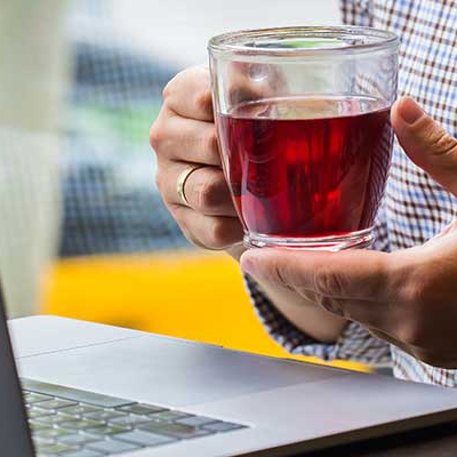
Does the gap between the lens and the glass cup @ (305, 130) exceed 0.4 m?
Yep
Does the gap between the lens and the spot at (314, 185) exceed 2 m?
Nope
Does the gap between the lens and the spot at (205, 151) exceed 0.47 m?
Yep
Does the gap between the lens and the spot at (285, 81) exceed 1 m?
Nope
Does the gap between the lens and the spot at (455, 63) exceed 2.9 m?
Nope
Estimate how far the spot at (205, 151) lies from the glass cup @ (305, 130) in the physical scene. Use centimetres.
About 15.6 cm
